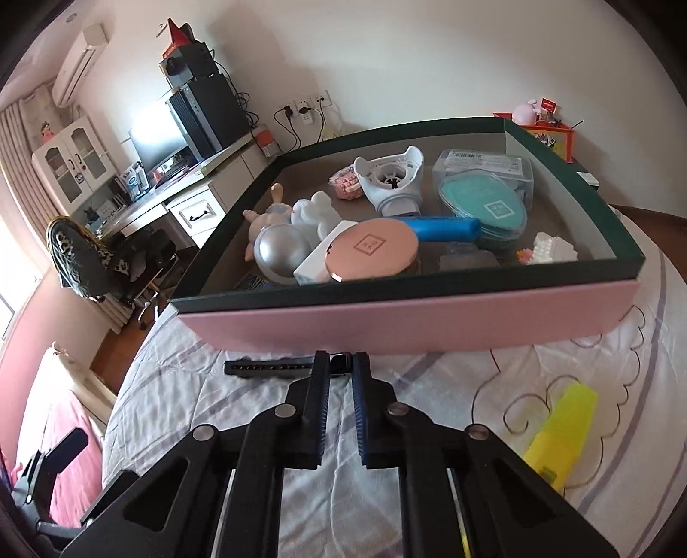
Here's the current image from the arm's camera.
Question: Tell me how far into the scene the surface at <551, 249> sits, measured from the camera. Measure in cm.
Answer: 11.0 centimetres.

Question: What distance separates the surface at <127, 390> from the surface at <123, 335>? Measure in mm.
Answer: 2194 millimetres.

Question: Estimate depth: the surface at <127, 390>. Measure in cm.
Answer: 18.8 centimetres.

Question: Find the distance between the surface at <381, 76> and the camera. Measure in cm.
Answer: 84.4 centimetres.

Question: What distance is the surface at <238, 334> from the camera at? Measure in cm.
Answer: 15.5 centimetres.

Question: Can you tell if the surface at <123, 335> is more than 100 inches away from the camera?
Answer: Nope.

